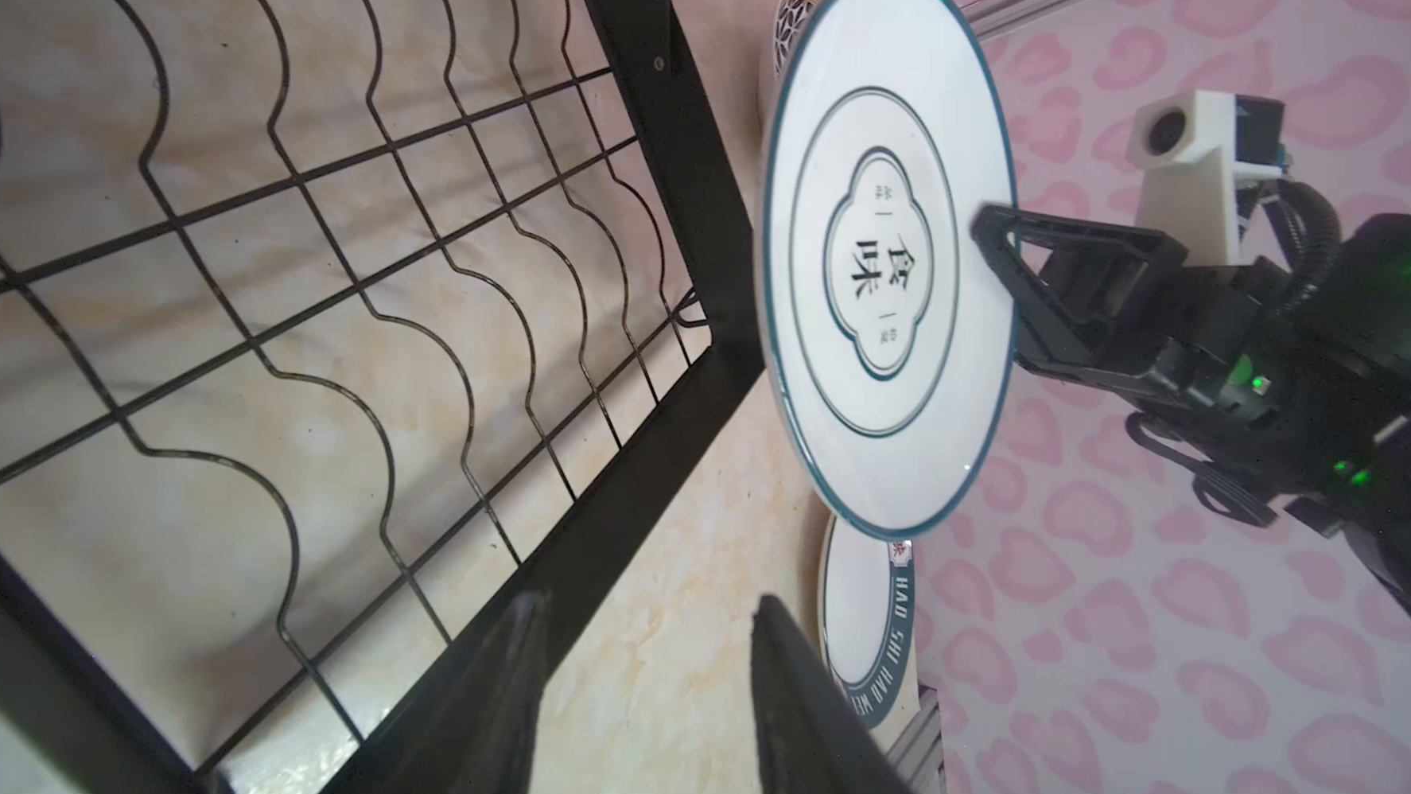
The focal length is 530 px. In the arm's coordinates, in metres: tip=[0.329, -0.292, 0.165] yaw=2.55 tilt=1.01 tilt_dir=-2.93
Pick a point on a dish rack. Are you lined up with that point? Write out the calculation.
Dish rack: pixel (184, 267)
Spot straight below the gripper: (347, 524)
Gap right in the picture ≈ -0.055 m
Gap up in the picture ≈ 0.076 m
Picture right, in the arm's axes = (cos(yaw), sin(yaw)) = (cos(2.55), sin(2.55)) = (-0.830, 0.558)
Picture up, in the arm's axes = (-sin(yaw), cos(yaw)) = (-0.558, -0.830)
Move = gap right * picture right + gap up * picture up = -0.055 * (-0.830, 0.558) + 0.076 * (-0.558, -0.830) = (0.003, -0.094) m
Target = tip + move = (0.329, -0.292) + (0.003, -0.094) = (0.332, -0.386) m
Distance to move = sqrt(0.003^2 + (-0.094)^2) = 0.094 m
Lined up (within 0.02 m)? 0.094 >= 0.02, so no
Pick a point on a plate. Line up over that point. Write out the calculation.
Plate: pixel (880, 293)
Spot straight below the gripper: (347, 524)
Gap right in the picture ≈ 0.142 m
Gap up in the picture ≈ 0.081 m
Picture right, in the arm's axes = (cos(yaw), sin(yaw)) = (cos(2.55), sin(2.55)) = (-0.830, 0.558)
Picture up, in the arm's axes = (-sin(yaw), cos(yaw)) = (-0.558, -0.830)
Move = gap right * picture right + gap up * picture up = 0.142 * (-0.830, 0.558) + 0.081 * (-0.558, -0.830) = (-0.163, 0.012) m
Target = tip + move = (0.329, -0.292) + (-0.163, 0.012) = (0.166, -0.280) m
Distance to move = sqrt((-0.163)^2 + 0.012^2) = 0.163 m
Lined up to begin with (within 0.02 m)? 0.163 >= 0.02, so no
